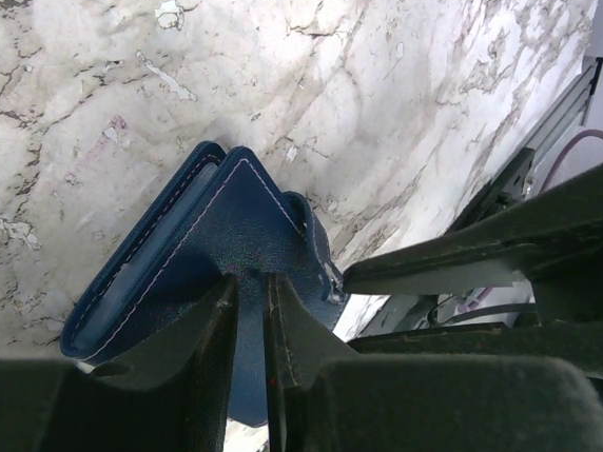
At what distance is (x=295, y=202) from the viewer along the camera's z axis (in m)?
0.163

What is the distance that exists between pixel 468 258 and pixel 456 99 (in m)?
0.182

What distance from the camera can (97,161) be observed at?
116mm

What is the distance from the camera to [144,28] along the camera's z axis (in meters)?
0.114

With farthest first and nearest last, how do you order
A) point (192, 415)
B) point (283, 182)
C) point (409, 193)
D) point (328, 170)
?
point (409, 193) → point (328, 170) → point (283, 182) → point (192, 415)

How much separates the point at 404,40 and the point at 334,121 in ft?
0.194

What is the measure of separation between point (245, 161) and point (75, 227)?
51mm

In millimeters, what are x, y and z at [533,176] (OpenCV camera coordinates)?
(244, -52, 494)

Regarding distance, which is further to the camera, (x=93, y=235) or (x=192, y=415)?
(x=93, y=235)

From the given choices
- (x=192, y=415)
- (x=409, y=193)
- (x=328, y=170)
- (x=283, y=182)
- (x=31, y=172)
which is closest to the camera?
(x=192, y=415)

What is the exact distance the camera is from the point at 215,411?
96 mm

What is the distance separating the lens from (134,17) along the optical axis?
11.1cm

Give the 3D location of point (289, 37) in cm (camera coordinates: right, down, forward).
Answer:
(-0.4, -6.5, 15.6)

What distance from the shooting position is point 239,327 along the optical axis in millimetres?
161

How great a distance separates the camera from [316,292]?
0.609 feet

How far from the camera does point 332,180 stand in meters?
0.209

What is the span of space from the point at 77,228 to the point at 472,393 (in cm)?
11.2

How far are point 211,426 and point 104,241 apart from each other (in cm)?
6.4

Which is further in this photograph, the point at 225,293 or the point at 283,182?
the point at 283,182

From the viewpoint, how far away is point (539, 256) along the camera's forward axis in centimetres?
13.2

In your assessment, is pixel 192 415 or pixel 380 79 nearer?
pixel 192 415

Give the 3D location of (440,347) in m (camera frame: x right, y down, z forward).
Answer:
(0.040, 0.035, 0.136)

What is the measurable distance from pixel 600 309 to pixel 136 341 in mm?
125
